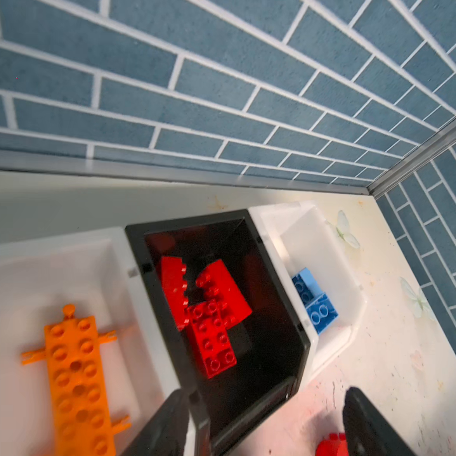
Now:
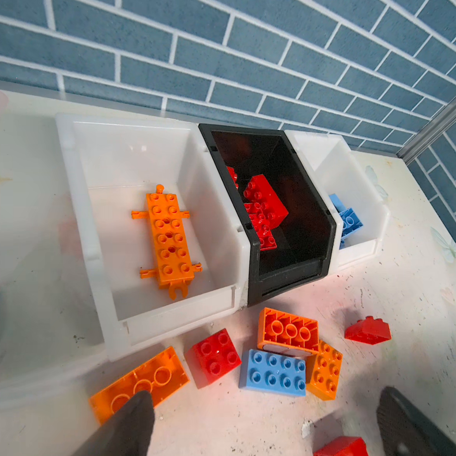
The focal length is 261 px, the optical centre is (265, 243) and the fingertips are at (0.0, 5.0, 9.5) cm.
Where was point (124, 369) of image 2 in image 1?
out of view
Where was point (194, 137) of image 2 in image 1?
[118, 252]
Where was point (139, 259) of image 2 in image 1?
[30, 431]
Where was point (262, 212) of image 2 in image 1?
[219, 313]
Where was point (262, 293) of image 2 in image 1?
out of view
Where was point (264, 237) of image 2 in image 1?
[220, 356]
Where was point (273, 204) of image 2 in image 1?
[233, 303]
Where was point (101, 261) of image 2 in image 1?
out of view
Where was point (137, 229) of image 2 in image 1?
[30, 380]
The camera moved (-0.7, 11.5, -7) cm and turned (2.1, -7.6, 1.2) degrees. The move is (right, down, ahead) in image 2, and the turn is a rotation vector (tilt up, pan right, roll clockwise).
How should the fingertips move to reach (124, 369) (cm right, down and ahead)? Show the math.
In image 1: out of view, so can't triangulate
Estimated depth: about 21.7 cm
Right of the camera: about -11.7 cm
Down from the camera: about 9.7 cm
From the fingertips = (right, down, depth) - fingertips = (-11.7, 9.7, 21.7) - (0.0, 5.0, 9.5) = (-11.7, 4.7, 12.2) cm
Between the fingers? no
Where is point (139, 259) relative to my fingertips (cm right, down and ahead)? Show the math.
In image 1: (30, 431)
Lens distortion: small
Without the rotation = (30, 431) rotated by (-2.1, 7.6, -1.2) degrees = (85, 430)
Shift in y = 430 - 259 = 171 px
Pixels from centre = 430 - 243 = 187 px
Depth = (focal length * move down - pixels from centre * move ahead) / shift = (261 * 11.5 - 187 * (-7)) / 171 = (3001.5 - (-1309)) / 171 = 4310.5 / 171 = 25.2 cm
Right of the camera: about -12.2 cm
Down from the camera: about 1.3 cm
From the fingertips = (right, down, depth) - fingertips = (-12.2, 1.3, 25.2) - (0.0, 5.0, 9.5) = (-12.2, -3.7, 15.7) cm
Between the fingers? no
